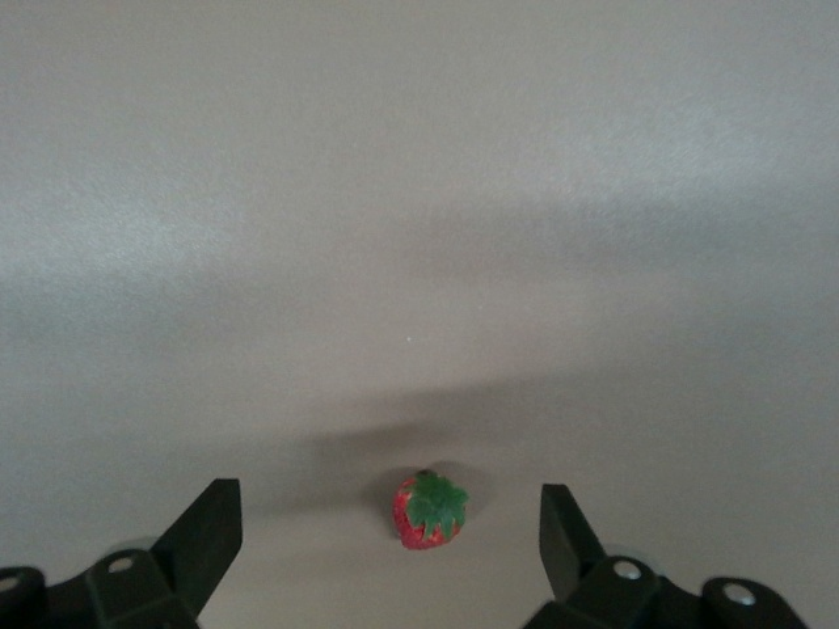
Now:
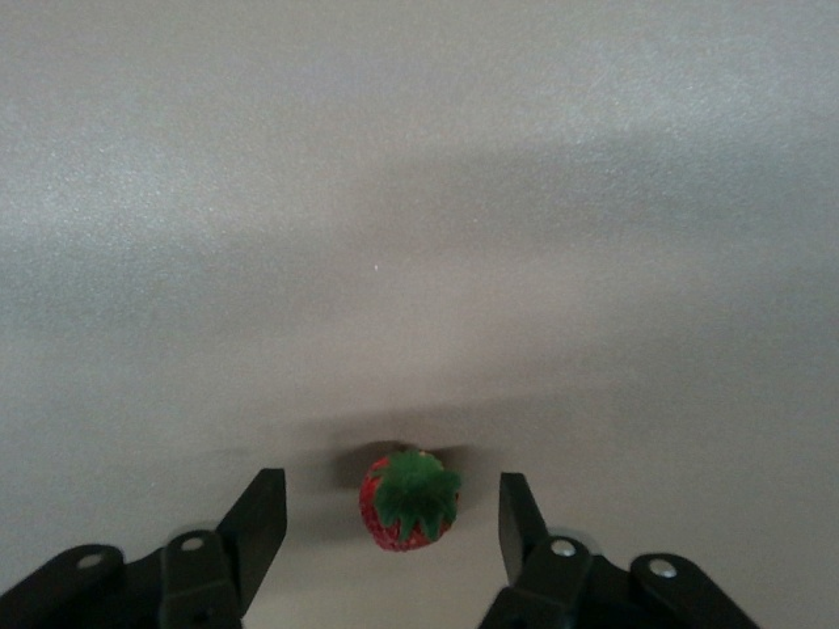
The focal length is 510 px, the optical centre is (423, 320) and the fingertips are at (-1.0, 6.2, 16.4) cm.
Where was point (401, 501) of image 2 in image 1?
[426, 508]
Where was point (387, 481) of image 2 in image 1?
[415, 495]
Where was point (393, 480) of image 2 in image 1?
[420, 493]
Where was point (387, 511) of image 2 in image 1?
[416, 516]
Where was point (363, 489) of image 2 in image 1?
[396, 500]
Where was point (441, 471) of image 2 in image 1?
[456, 482]
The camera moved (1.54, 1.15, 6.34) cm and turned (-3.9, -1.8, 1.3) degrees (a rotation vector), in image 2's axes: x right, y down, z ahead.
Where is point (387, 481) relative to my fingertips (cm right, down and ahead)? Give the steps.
In image 1: (415, 495)
Lens distortion: small
Without the rotation = (415, 495) rotated by (3.9, 1.8, -1.3) degrees = (435, 457)
Parallax in x = 435 − 387 = 48 px
Pixels from centre = 435 − 423 = 12 px
Depth = (focal length × move right − pixels from centre × move ahead) / parallax = (510 × 1.54 − 12 × 6.34) / 48 = (785.4 − 76.08) / 48 = 709.32 / 48 = 14.8 cm
Right of the camera = (x − centre x) × depth / focal length = (387 − 423) × 14.8 / 510 = -1.0 cm
Down from the camera = (y − centre y) × depth / focal length = (481 − 320) × 14.8 / 510 = 4.7 cm
From the fingertips = (right, down, depth) − fingertips = (-1.0, 4.7, 14.8) − (-1.0, 6.2, 16.4) = (0.0, -1.5, -1.6) cm
Is that point where the fingertips would close? maybe
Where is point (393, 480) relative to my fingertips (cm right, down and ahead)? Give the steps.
In image 1: (420, 493)
Lens distortion: small
Without the rotation = (420, 493) rotated by (3.9, 1.8, -1.3) degrees = (439, 455)
Parallax in x = 439 − 393 = 46 px
Pixels from centre = 439 − 423 = 16 px
Depth = (focal length × move right − pixels from centre × move ahead) / parallax = (510 × 1.54 − 16 × 6.34) / 46 = (785.4 − 101.44) / 46 = 683.96 / 46 = 14.9 cm
Right of the camera = (x − centre x) × depth / focal length = (393 − 423) × 14.9 / 510 = -0.9 cm
Down from the camera = (y − centre y) × depth / focal length = (480 − 320) × 14.9 / 510 = 4.7 cm
From the fingertips = (right, down, depth) − fingertips = (-0.9, 4.7, 14.9) − (-1.0, 6.2, 16.4) = (0.1, -1.5, -1.5) cm
Is that point where the fingertips would close? maybe
